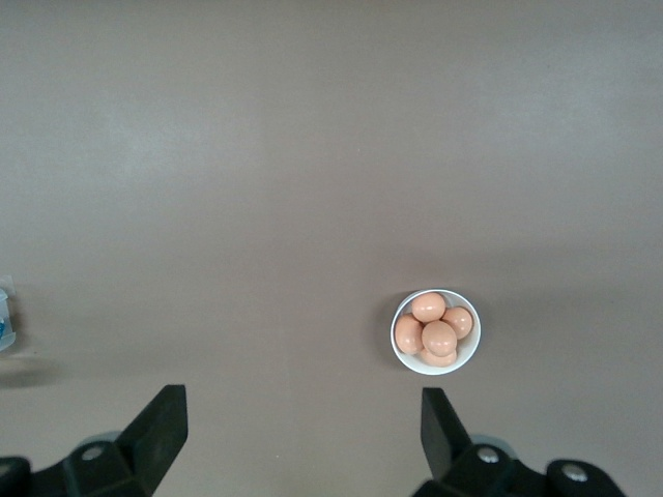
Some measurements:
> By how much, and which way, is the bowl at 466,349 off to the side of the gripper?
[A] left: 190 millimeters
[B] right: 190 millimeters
B
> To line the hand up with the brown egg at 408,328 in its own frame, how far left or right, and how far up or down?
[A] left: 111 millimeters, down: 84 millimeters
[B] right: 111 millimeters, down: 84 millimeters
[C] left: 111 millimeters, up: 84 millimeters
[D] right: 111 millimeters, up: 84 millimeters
B
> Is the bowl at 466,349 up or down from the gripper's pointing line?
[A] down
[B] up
A
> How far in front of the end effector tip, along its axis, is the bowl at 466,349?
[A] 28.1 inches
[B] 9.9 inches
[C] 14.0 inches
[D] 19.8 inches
C
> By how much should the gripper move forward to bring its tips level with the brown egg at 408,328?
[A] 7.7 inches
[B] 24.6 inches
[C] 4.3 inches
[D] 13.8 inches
D
